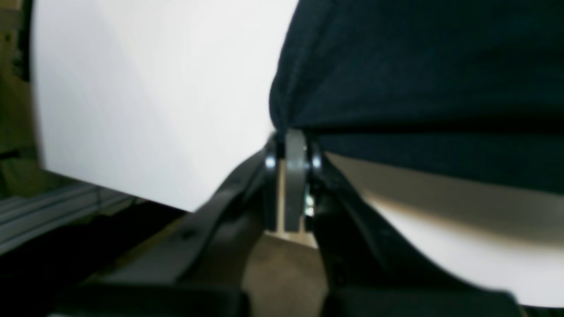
1. Need depth of the spot at pixel [547, 258] from the camera.
11.7 centimeters
2. What's the camera depth reading for the spot at pixel [114, 115]?
16.9 centimeters
3. Tell me how far it is between the spot at pixel [540, 259] and the spot at pixel [60, 219].
51.5 centimeters
4. how far away is the spot at pixel [540, 259] from the camera in this shot
11.8 centimeters
5. Which is farther from the spot the photo was taken from, the spot at pixel [60, 219] or the spot at pixel [140, 81]?
the spot at pixel [60, 219]
